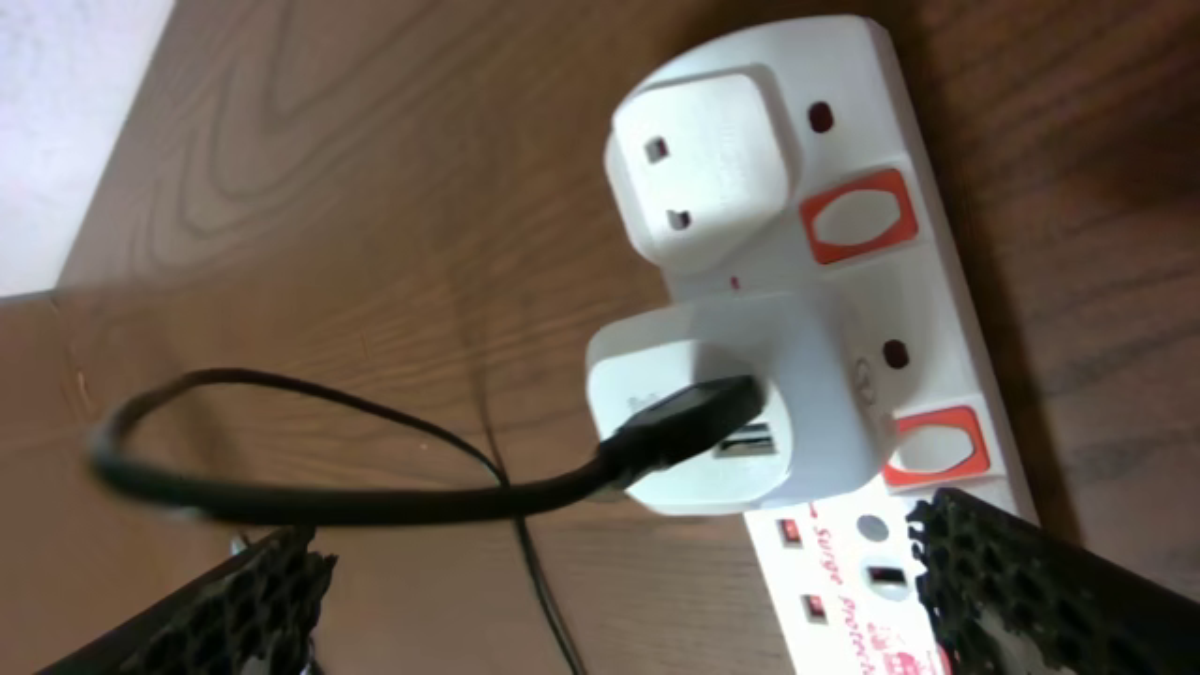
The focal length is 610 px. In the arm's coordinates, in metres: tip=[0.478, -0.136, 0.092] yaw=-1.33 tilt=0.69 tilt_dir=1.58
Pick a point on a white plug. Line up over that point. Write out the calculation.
White plug: at (704, 139)
Spot straight below the gripper: (725, 458)
Error right in the image ~ -0.025 m
Error up in the image ~ 0.064 m
Image right, in the arm's axes = (cos(yaw), sin(yaw)) = (cos(-1.33), sin(-1.33)) = (0.238, -0.971)
Image up, in the arm's axes = (-sin(yaw), cos(yaw)) = (0.971, 0.238)
Move = error right * image right + error up * image up = -0.025 * (0.238, -0.971) + 0.064 * (0.971, 0.238) = (0.056, 0.040) m
New position = tip + move = (0.478, -0.136) + (0.056, 0.040) = (0.534, -0.096) m
Length of the move = sqrt(0.056**2 + 0.040**2) = 0.069 m
Already lined up (within 0.02 m)? 0.069 >= 0.02, so no
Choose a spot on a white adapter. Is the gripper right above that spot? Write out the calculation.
White adapter: at (824, 404)
Spot straight below the gripper: (725, 458)
Error right in the image ~ 0.018 m
Error up in the image ~ 0.016 m
Image right, in the arm's axes = (cos(yaw), sin(yaw)) = (cos(-1.33), sin(-1.33)) = (0.238, -0.971)
Image up, in the arm's axes = (-sin(yaw), cos(yaw)) = (0.971, 0.238)
Move = error right * image right + error up * image up = 0.018 * (0.238, -0.971) + 0.016 * (0.971, 0.238) = (0.020, -0.014) m
New position = tip + move = (0.478, -0.136) + (0.020, -0.014) = (0.498, -0.150) m
Length of the move = sqrt(0.020**2 + (-0.014)**2) = 0.024 m
Lined up (within 0.02 m)? 0.024 >= 0.02, so no
